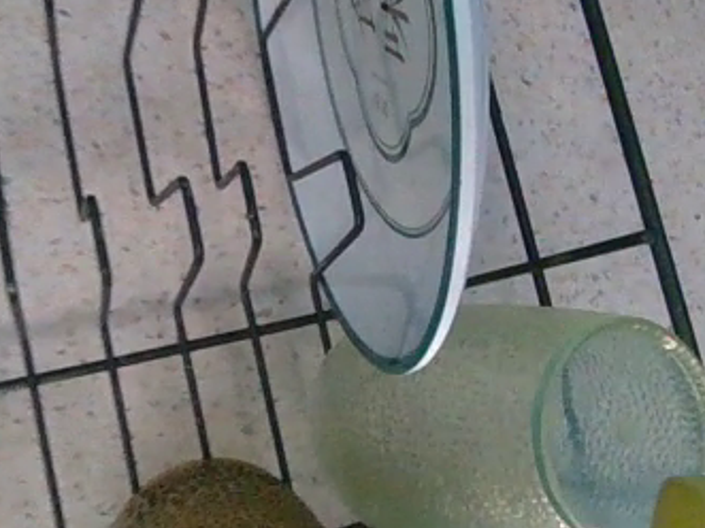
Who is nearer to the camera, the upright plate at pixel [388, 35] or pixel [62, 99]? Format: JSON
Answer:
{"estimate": "upright plate at pixel [388, 35]"}
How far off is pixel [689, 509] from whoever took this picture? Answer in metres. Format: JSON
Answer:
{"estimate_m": 0.090}
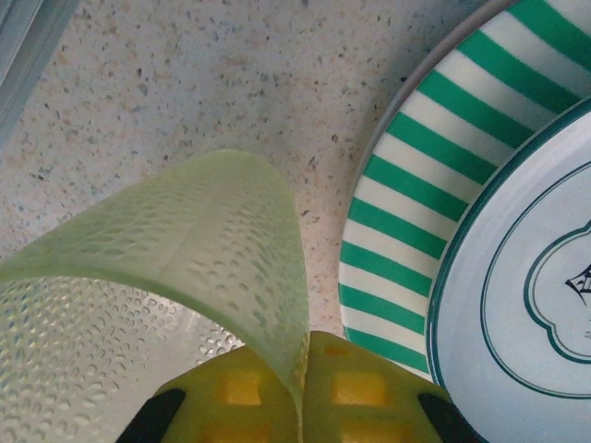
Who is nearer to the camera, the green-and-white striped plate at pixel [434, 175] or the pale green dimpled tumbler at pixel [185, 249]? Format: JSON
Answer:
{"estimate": "pale green dimpled tumbler"}
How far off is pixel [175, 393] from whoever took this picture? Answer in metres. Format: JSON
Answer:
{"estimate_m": 0.062}
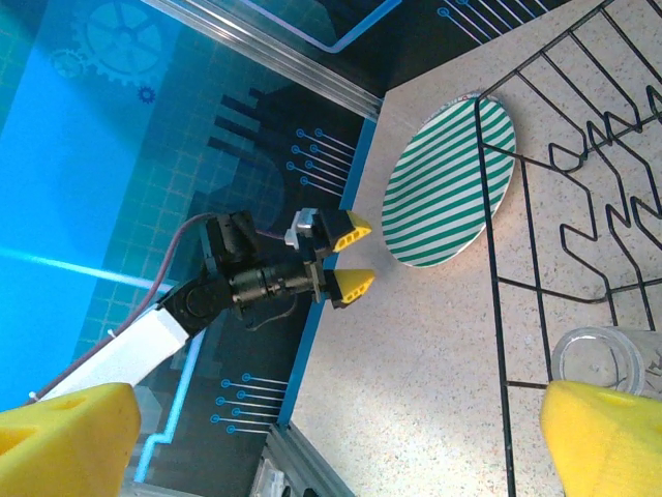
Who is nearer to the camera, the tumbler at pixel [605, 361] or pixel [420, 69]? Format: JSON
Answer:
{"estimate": "tumbler at pixel [605, 361]"}
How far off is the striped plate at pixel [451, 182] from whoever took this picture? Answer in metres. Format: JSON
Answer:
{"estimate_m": 0.580}
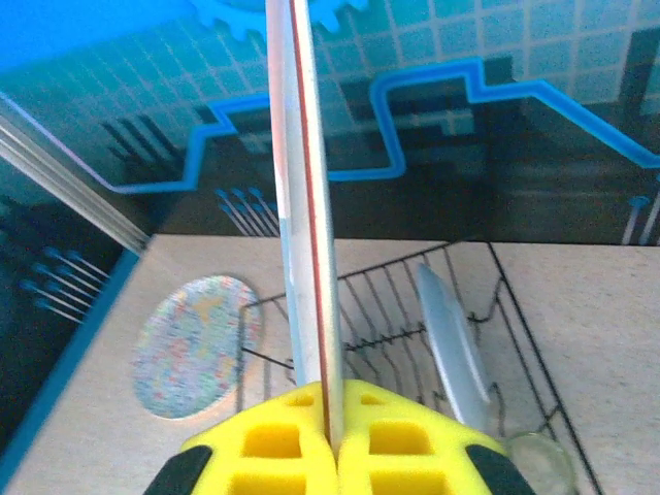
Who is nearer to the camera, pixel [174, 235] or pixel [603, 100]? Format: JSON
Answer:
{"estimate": "pixel [603, 100]"}
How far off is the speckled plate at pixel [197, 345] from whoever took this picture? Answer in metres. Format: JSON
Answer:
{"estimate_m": 0.680}
